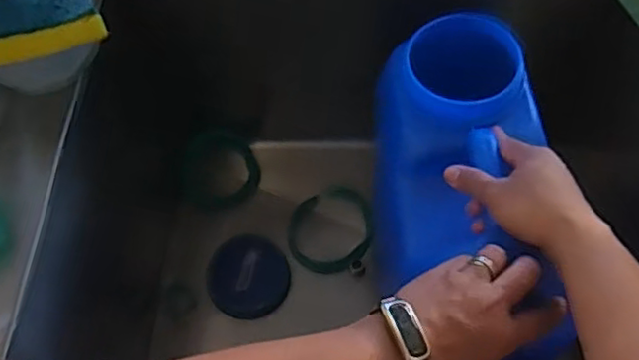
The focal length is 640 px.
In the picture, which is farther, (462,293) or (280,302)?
(280,302)

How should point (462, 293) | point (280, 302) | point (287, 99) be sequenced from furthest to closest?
1. point (287, 99)
2. point (280, 302)
3. point (462, 293)

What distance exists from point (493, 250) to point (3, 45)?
46.1 centimetres

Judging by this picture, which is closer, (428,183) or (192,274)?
(428,183)

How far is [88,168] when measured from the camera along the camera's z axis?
72.6 cm

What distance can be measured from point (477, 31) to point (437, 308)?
0.998ft

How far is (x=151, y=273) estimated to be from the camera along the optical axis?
3.029 ft

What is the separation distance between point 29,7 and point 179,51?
27.6 cm

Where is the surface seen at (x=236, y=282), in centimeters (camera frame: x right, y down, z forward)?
(-12.2, 15.1, 94.0)

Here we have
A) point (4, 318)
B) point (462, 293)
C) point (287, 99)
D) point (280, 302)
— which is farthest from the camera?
point (287, 99)

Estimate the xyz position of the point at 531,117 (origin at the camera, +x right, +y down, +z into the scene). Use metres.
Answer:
(0.207, -0.061, 0.621)

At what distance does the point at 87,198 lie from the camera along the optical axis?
2.308ft

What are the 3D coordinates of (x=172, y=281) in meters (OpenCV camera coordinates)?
(-0.219, 0.151, 0.951)

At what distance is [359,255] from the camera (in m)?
0.954

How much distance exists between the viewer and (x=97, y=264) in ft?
2.417

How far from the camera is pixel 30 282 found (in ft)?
1.882

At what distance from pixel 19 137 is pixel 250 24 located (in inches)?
14.63

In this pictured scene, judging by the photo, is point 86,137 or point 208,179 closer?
point 86,137

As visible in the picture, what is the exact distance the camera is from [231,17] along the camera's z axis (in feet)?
2.968

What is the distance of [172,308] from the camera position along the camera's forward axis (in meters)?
0.919

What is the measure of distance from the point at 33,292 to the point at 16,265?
29 millimetres

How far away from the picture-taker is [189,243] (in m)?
1.004

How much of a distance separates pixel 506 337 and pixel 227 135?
0.675 metres
